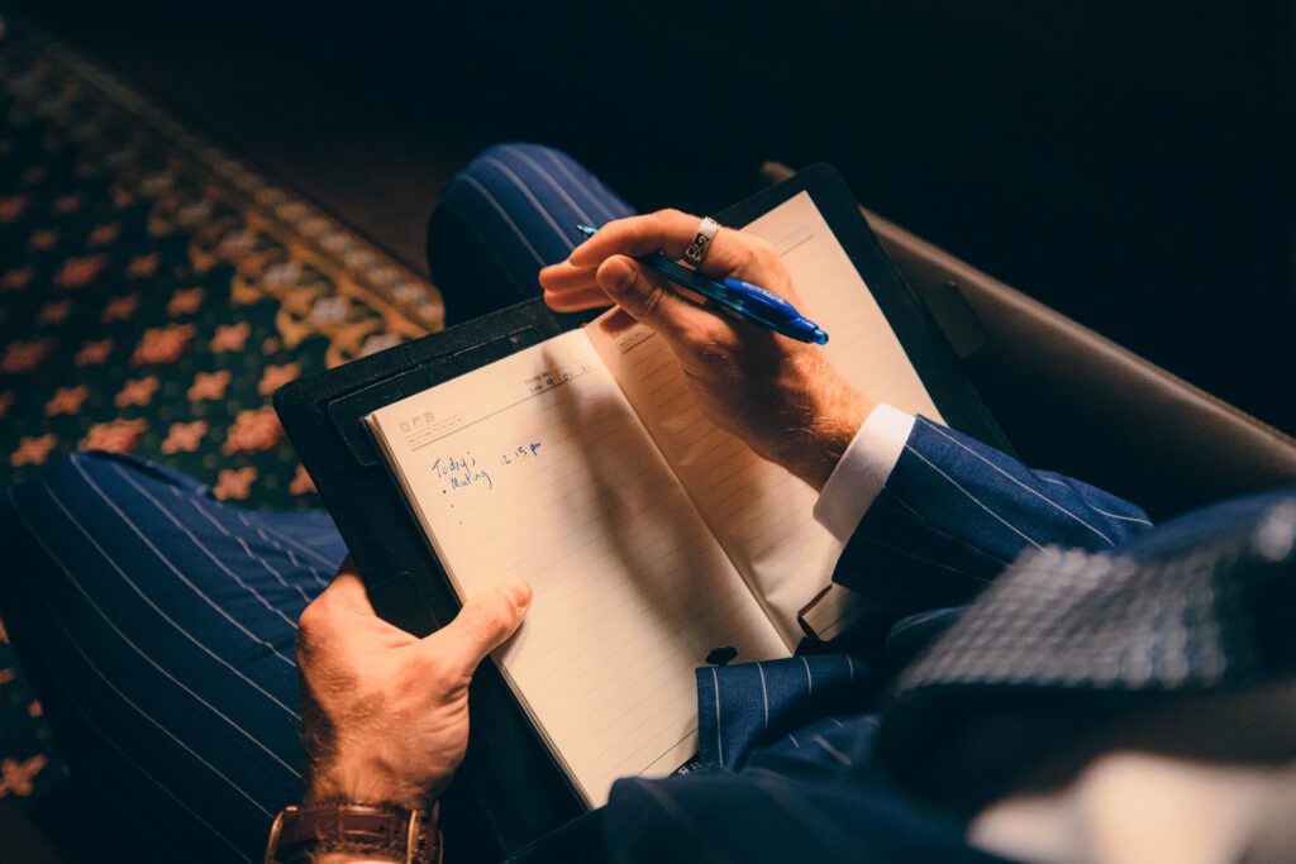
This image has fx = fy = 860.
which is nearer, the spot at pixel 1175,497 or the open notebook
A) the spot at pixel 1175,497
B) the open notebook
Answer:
B
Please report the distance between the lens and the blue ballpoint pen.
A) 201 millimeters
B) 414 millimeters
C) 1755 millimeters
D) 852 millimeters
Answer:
B
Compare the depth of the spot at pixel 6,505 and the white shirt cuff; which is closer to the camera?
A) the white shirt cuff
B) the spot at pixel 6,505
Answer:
A
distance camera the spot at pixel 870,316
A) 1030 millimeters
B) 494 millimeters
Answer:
B
